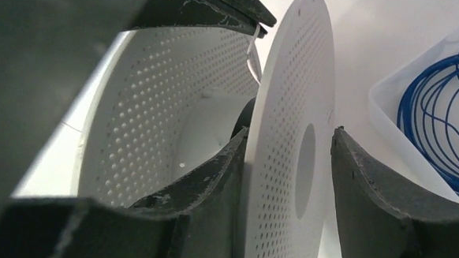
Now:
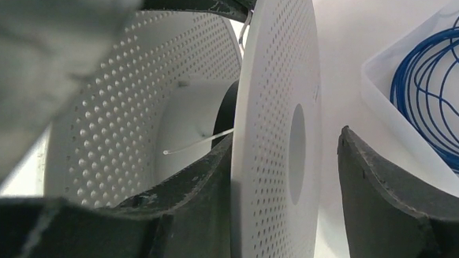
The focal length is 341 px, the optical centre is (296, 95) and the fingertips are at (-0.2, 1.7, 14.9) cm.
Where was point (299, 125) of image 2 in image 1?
[310, 144]
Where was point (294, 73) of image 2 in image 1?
[308, 94]
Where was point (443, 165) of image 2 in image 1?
[447, 187]
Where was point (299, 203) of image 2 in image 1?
[303, 218]
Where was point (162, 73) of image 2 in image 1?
[188, 84]
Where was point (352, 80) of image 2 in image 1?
[361, 104]
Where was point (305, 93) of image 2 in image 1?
[318, 114]
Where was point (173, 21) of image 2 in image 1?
[202, 38]
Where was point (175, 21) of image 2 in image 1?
[204, 39]
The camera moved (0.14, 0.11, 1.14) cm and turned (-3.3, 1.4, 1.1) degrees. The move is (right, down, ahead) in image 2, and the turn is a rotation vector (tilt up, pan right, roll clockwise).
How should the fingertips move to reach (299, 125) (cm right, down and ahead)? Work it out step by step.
Same point in image 1: (310, 144)
Lens distortion: small
Without the rotation = (310, 144) rotated by (3.3, -1.4, -1.1) degrees = (302, 124)
Disparity in x = 302 - 299 = 3 px, too small to triangulate
Depth: about 15.6 cm
Right of the camera = (x - centre x) * depth / focal length = (299 - 296) * 15.6 / 341 = 0.1 cm
Down from the camera = (y - centre y) * depth / focal length = (125 - 95) * 15.6 / 341 = 1.4 cm
Offset = (right, down, depth) - fingertips = (0.1, 1.4, 15.6) - (-0.2, 1.7, 14.9) = (0.3, -0.3, 0.7) cm
Between the fingers? maybe
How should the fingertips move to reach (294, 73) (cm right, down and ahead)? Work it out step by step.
Same point in image 1: (308, 94)
Lens distortion: small
Without the rotation = (308, 94) rotated by (3.3, -1.4, -1.1) degrees = (299, 74)
Disparity in x = 299 - 294 = 5 px, too small to triangulate
Depth: about 14.8 cm
Right of the camera = (x - centre x) * depth / focal length = (294 - 296) * 14.8 / 341 = -0.1 cm
Down from the camera = (y - centre y) * depth / focal length = (73 - 95) * 14.8 / 341 = -1.0 cm
Offset = (right, down, depth) - fingertips = (-0.1, -1.0, 14.8) - (-0.2, 1.7, 14.9) = (0.1, -2.7, -0.1) cm
Between the fingers? no
